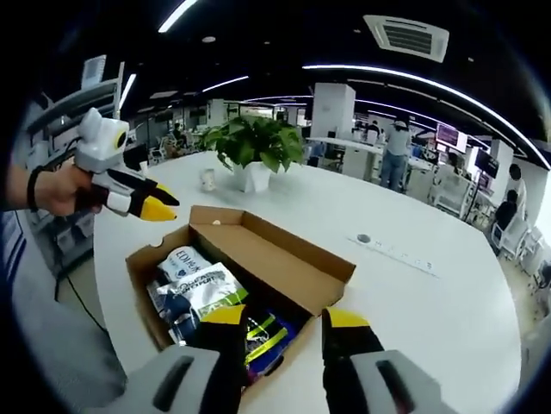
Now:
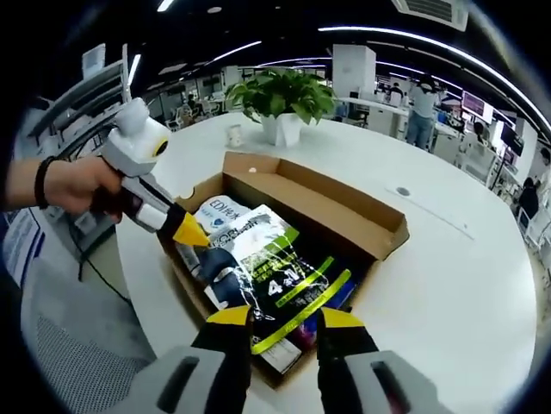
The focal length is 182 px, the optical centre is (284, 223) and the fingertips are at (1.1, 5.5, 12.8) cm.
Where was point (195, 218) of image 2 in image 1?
[163, 267]
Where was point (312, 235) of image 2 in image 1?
[258, 295]
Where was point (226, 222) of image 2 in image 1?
[188, 274]
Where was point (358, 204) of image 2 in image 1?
[312, 257]
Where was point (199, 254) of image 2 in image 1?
[164, 299]
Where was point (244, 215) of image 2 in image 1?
[204, 269]
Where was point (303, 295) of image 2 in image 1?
[247, 344]
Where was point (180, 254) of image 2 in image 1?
[150, 297]
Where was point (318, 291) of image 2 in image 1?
[260, 343]
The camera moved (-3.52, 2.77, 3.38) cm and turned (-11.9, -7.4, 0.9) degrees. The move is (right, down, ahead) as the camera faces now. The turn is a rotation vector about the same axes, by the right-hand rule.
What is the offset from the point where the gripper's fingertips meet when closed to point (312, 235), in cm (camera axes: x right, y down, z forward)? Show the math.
Match in image 1: (258, 295)
Lens distortion: small
Corrected for the turn = (258, 295) rotated by (11.9, 7.4, -0.9) degrees = (283, 254)
Parallax in x = 283 - 312 = -29 px
Pixels from centre = 283 - 284 = -1 px
Depth = (focal length * move right - pixels from centre * move ahead) / parallax = (182 * (-3.52) - (-1) * 3.38) / (-29) = (-640.64 - (-3.38)) / (-29) = -637.26 / (-29) = 22.0 cm
Right of the camera ≈ 3.4 cm
Down from the camera ≈ 1.6 cm
Offset = (right, down, depth) - fingertips = (3.4, 1.6, 22.0) - (1.1, 5.5, 12.8) = (2.3, -3.9, 9.2) cm
Between the fingers? no
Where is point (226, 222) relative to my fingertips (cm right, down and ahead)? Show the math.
Match in image 1: (188, 274)
Lens distortion: too large to triangulate
Estimated depth ≈ 24.3 cm
Right of the camera ≈ -7.9 cm
Down from the camera ≈ 0.0 cm
Offset = (right, down, depth) - fingertips = (-7.9, 0.0, 24.3) - (1.1, 5.5, 12.8) = (-9.0, -5.5, 11.5) cm
Between the fingers? no
